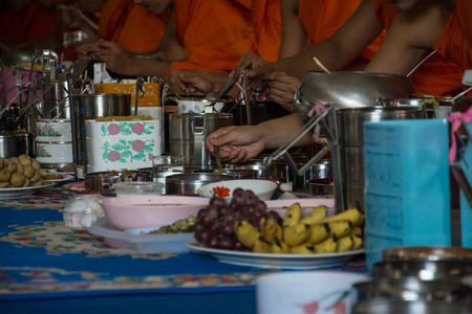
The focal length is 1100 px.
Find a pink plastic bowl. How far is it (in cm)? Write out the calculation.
Position in the image: (149, 210)
Opposite edges: (105, 214), (207, 204)
Apparent span = sqrt((207 - 105)**2 + (214 - 204)**2) = 102 px
Physical span ~ 17.4 cm
Depth = focal length * physical span / apparent span = 1100 * 17.4 / 102 = 187.6 cm
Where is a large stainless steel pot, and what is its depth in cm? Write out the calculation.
Position in the image: (348, 89)
Opposite edges: (295, 94), (412, 84)
Apparent span = sqrt((412 - 295)**2 + (94 - 84)**2) = 117 px
Physical span ~ 23.4 cm
Depth = focal length * physical span / apparent span = 1100 * 23.4 / 117 = 220.0 cm
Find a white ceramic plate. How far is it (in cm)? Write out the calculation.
Position in the image: (275, 258)
Opposite edges: (187, 245), (361, 253)
Apparent span = sqrt((361 - 187)**2 + (253 - 245)**2) = 174 px
Physical span ~ 26.1 cm
Depth = focal length * physical span / apparent span = 1100 * 26.1 / 174 = 165.0 cm
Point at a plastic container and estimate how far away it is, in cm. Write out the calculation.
Position in the image: (406, 185)
Opposite edges: (402, 245), (409, 120)
Apparent span = sqrt((409 - 402)**2 + (245 - 120)**2) = 125 px
Physical span ~ 17.6 cm
Depth = focal length * physical span / apparent span = 1100 * 17.6 / 125 = 154.9 cm
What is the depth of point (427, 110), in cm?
186.4
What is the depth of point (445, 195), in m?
1.550
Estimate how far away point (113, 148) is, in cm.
281.0
